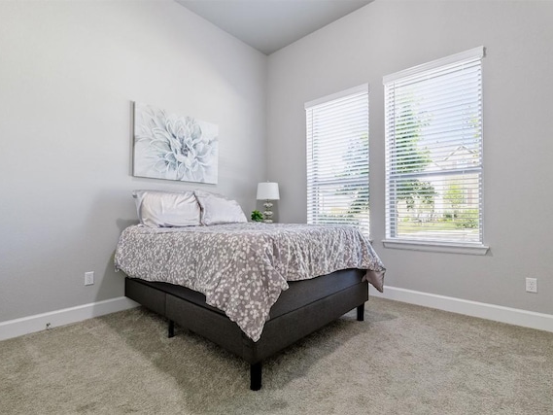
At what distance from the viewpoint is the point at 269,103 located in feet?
14.1

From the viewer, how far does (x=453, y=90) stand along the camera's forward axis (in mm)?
2656

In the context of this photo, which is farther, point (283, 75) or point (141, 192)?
point (283, 75)

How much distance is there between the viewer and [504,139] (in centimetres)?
236

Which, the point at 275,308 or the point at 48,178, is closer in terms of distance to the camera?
the point at 275,308

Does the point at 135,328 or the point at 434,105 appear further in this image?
the point at 434,105

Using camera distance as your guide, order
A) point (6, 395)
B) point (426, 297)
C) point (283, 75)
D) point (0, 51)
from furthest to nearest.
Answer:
point (283, 75), point (426, 297), point (0, 51), point (6, 395)

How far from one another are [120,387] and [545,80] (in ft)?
11.8

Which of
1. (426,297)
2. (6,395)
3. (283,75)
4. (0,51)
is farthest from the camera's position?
(283,75)

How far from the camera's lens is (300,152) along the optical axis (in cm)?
390

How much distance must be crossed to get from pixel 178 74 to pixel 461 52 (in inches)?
114

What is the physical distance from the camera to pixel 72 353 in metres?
1.91

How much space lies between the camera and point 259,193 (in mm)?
3815

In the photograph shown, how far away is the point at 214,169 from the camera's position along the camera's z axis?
11.6 feet

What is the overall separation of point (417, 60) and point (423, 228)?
1.72m

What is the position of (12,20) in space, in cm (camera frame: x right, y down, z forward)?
(-203, -144, 221)

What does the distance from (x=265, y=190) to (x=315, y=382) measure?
2566mm

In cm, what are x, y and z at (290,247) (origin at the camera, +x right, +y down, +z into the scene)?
(8, 24, 168)

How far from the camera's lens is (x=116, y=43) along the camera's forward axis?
277 cm

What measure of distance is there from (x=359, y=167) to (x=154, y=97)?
2404mm

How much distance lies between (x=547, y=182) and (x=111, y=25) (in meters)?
4.05

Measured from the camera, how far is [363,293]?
7.98 feet

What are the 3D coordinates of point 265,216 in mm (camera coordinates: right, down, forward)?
(-149, 121, 3941)
